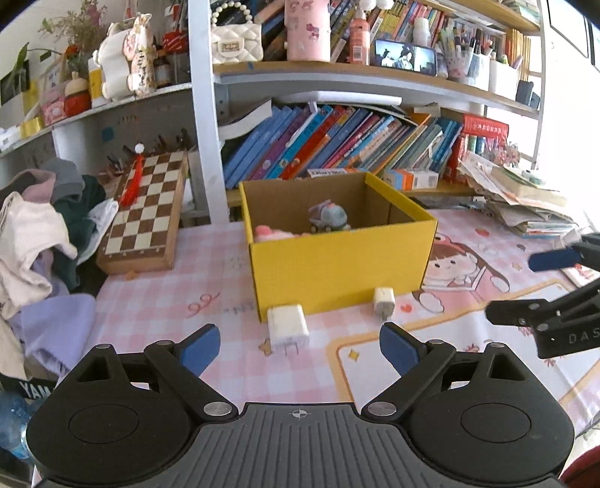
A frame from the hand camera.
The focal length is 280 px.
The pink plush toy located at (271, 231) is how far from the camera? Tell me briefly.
The pink plush toy located at (271, 231) sits 36.7 centimetres from the camera.

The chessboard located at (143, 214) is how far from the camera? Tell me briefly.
The chessboard located at (143, 214) sits 44.8 centimetres from the camera.

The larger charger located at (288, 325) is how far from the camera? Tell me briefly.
The larger charger located at (288, 325) sits 31.2 centimetres from the camera.

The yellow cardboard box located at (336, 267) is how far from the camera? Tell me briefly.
The yellow cardboard box located at (336, 267) sits 32.5 centimetres from the camera.

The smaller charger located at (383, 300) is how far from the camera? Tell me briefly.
The smaller charger located at (383, 300) sits 34.1 centimetres from the camera.

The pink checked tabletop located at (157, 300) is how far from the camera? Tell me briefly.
The pink checked tabletop located at (157, 300) sits 38.1 centimetres from the camera.

